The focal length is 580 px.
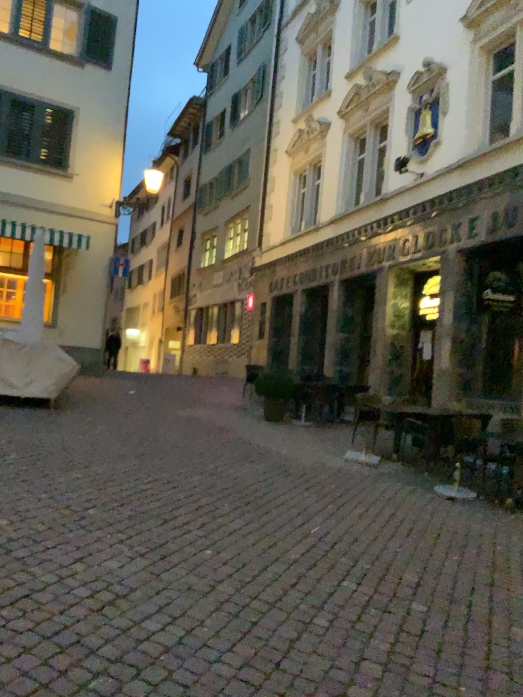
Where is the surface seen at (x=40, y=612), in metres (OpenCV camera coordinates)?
(-0.99, 1.23, 2.61)

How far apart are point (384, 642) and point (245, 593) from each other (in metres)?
0.77

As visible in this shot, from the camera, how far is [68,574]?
3.04 m

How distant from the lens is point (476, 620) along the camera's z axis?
327 centimetres

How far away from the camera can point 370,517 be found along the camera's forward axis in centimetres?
477

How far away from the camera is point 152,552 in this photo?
3502 millimetres

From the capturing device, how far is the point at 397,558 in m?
4.00

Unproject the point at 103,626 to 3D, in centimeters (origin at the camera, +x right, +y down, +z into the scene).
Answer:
(-70, 128, 259)

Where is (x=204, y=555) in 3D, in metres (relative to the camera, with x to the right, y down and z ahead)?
(-0.35, 1.33, 3.59)

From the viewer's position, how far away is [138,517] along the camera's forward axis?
4.08 m

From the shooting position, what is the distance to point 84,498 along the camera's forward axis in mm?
4277

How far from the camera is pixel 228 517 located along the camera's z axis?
4.41 meters

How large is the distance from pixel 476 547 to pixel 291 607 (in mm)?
2031

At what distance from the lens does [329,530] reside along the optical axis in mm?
4355
